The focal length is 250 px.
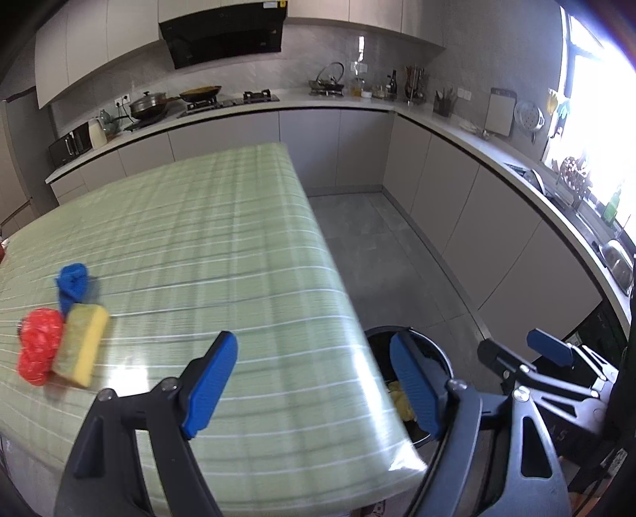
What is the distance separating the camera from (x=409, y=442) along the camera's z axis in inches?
6.31

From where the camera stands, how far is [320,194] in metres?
1.911

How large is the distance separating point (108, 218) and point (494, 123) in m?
2.021

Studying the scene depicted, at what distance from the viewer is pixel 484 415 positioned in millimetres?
56

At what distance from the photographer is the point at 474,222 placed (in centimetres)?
103.5

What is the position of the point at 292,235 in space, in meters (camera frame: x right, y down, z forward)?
(-0.023, -0.046, 0.310)

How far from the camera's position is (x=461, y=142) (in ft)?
3.126

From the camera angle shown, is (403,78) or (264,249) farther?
(403,78)

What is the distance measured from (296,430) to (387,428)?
0.247ft

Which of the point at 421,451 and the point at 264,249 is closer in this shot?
the point at 264,249

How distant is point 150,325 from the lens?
8.54 inches

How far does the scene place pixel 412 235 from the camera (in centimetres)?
162.9

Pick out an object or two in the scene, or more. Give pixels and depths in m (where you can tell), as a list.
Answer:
- bin (421, 338): 0.425 m
- green checked table (198, 247): 0.298 m
- red wad (38, 348)
- yellow sponge (81, 346)

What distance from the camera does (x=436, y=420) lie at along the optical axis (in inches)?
2.38

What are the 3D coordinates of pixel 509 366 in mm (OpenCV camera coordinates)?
(119, 57, 100)

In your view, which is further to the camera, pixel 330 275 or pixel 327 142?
pixel 327 142

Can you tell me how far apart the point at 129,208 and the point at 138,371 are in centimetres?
35.1

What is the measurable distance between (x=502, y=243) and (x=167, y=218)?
1.252 meters
